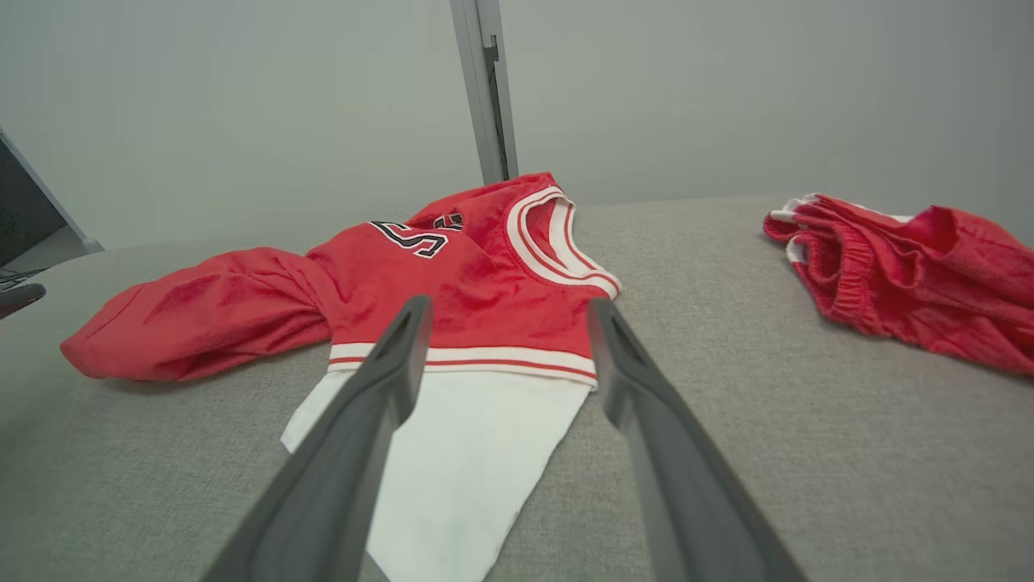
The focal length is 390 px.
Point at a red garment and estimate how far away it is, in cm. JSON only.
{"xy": [921, 277], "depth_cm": 19.4}
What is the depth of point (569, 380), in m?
0.213
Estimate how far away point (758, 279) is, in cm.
27.4
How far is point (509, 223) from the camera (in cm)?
32.7
